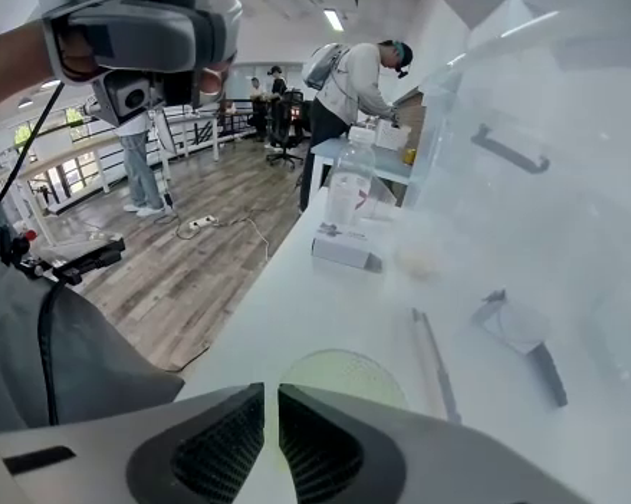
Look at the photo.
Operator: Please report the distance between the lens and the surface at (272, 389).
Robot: 17.8 cm.
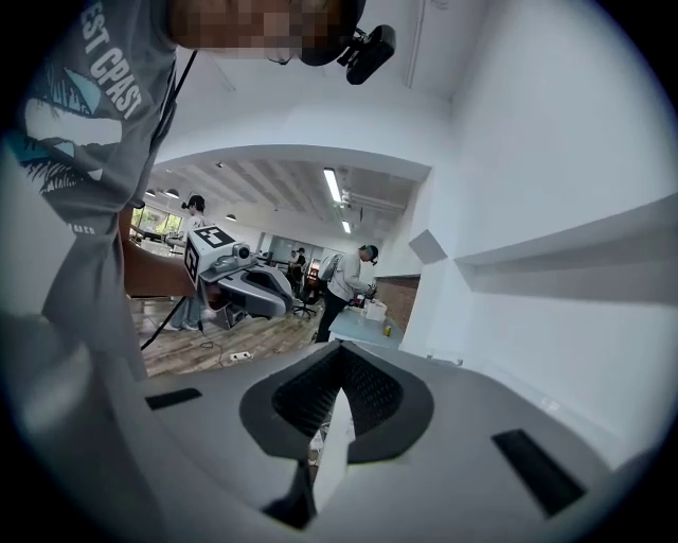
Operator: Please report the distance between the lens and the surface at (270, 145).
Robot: 106.9 cm.
